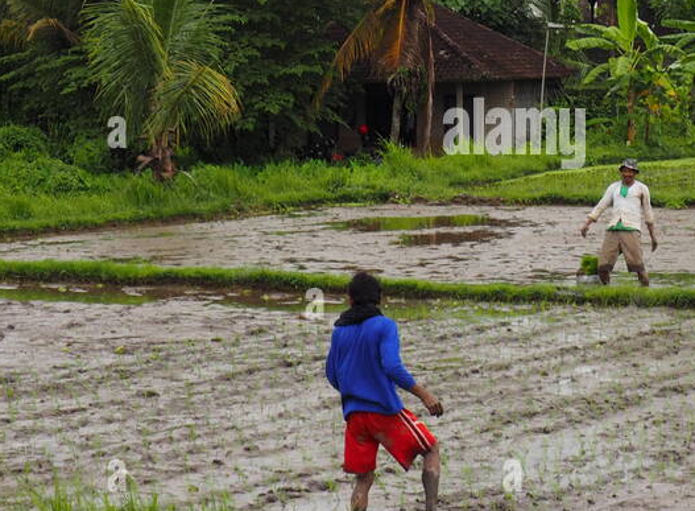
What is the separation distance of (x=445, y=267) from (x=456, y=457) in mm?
8956

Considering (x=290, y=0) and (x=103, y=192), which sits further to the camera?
(x=290, y=0)

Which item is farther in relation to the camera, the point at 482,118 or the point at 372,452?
the point at 482,118

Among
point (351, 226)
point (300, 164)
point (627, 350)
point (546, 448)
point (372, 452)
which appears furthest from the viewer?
point (300, 164)

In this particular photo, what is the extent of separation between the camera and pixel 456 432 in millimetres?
9350

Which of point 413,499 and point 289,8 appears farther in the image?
point 289,8

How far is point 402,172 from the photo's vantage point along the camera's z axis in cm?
2903

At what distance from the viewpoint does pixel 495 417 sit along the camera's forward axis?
9737 millimetres

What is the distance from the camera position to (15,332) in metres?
13.7

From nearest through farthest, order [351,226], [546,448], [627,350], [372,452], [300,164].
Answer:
[372,452]
[546,448]
[627,350]
[351,226]
[300,164]

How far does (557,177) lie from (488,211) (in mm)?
4569

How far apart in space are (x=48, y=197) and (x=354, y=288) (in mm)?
18438

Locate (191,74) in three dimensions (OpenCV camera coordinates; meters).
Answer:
(-2.42, -2.84, 25.35)

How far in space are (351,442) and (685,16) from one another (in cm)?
3443

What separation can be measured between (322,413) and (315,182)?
58.4ft

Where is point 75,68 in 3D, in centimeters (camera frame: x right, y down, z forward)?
(-521, -362, 3141)

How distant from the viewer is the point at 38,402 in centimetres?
1055

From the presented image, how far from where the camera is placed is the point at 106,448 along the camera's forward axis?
9.20 metres

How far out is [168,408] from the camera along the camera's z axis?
33.7 ft

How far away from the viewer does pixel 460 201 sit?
26.4 meters

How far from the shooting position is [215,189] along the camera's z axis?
26279mm

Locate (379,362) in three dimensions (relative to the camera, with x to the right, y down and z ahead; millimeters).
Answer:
(146, 486, 7329)

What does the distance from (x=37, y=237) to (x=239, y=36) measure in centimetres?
1010
